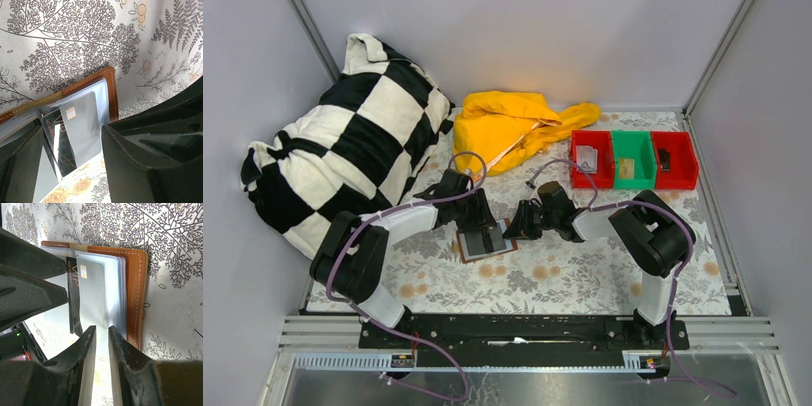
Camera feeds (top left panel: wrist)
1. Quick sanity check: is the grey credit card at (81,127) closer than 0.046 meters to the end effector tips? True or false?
True.
